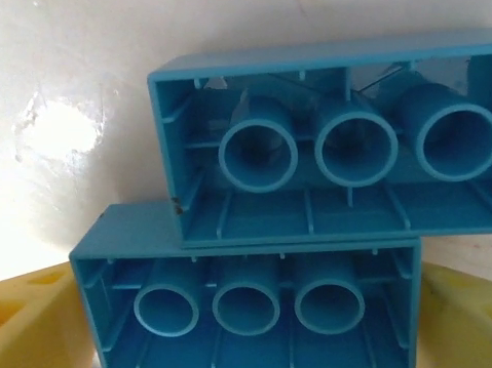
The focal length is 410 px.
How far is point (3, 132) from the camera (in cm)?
9.4
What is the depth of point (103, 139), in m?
0.09
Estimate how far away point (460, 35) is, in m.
0.07
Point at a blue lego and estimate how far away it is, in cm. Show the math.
Pixel: (147, 325)
Edges: (80, 289), (419, 289)
Apparent size = 419 − 80 = 339 px
Real size ≈ 6.3 cm
Distance from the camera = focal length × real size / apparent size = 410 × 6.3 / 339 = 7.6 cm
